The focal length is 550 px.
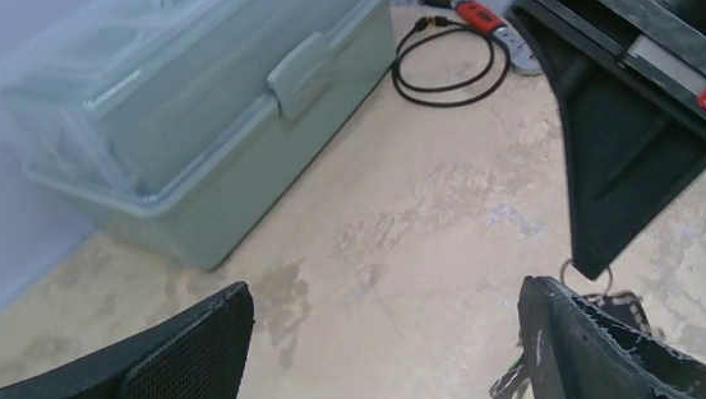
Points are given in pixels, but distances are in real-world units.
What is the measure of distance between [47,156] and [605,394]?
557 millimetres

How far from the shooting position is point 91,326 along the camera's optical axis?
572 mm

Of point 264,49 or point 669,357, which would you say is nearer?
point 669,357

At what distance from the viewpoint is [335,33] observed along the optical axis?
0.625 meters

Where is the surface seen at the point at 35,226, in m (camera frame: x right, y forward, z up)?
(-0.353, 0.661, -0.030)

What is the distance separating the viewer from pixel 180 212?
511mm

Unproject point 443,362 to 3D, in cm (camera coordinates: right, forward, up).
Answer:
(7.2, 42.9, -12.9)

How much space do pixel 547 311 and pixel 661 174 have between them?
0.387ft

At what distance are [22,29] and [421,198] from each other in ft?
1.451

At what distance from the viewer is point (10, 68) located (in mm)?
533

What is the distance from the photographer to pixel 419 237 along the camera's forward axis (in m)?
0.529

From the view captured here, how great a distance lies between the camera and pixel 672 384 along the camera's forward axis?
77 millimetres

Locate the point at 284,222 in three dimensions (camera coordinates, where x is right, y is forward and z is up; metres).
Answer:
(-0.071, 0.600, -0.024)

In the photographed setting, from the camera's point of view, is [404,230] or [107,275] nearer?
[404,230]

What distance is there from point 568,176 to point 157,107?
37.4 centimetres

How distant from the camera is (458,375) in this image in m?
0.418

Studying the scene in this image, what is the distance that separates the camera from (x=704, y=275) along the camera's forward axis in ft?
1.348

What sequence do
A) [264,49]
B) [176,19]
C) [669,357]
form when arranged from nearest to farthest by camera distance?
1. [669,357]
2. [176,19]
3. [264,49]

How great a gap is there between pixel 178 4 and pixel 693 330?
0.536 metres

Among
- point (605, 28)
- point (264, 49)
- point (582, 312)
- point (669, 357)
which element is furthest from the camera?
point (264, 49)

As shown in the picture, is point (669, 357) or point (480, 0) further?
point (480, 0)

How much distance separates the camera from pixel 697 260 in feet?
1.380

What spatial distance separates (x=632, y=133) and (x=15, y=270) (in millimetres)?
665
